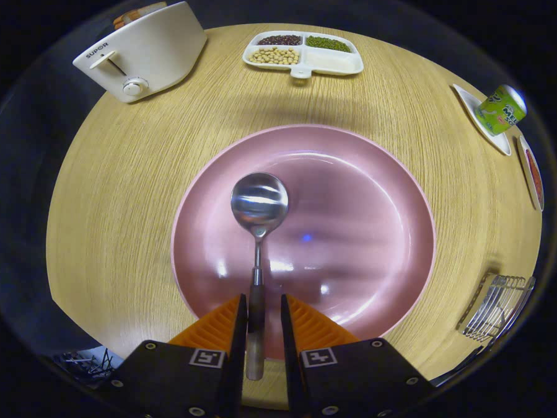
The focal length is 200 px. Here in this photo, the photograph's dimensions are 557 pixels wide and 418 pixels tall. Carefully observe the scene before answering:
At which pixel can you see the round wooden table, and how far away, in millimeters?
[122,202], 189 millimeters

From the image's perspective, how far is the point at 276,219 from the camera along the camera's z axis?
0.526 feet

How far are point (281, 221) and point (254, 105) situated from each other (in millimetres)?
152

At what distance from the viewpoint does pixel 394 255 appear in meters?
0.152

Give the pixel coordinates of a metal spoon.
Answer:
(259, 202)

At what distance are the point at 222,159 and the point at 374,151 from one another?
0.408 feet

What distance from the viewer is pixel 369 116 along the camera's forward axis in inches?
7.56

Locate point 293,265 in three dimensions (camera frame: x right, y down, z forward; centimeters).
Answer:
(1.3, 5.3, 16.2)

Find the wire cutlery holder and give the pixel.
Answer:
[497,307]

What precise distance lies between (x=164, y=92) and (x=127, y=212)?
0.675ft

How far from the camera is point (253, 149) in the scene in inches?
6.38

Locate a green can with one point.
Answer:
[504,109]

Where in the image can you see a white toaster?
[144,53]

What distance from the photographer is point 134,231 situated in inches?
7.16

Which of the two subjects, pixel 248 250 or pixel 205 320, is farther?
pixel 248 250

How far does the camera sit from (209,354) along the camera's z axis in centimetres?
5.7

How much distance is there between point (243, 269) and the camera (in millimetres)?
159

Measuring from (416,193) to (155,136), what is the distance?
285mm

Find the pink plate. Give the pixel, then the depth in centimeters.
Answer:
(358, 171), 16.6 centimeters

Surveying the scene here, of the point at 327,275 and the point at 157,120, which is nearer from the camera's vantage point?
the point at 327,275

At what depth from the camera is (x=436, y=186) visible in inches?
6.82

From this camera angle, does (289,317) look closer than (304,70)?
Yes

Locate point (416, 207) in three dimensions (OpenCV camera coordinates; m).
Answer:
(0.116, -0.003, 0.142)
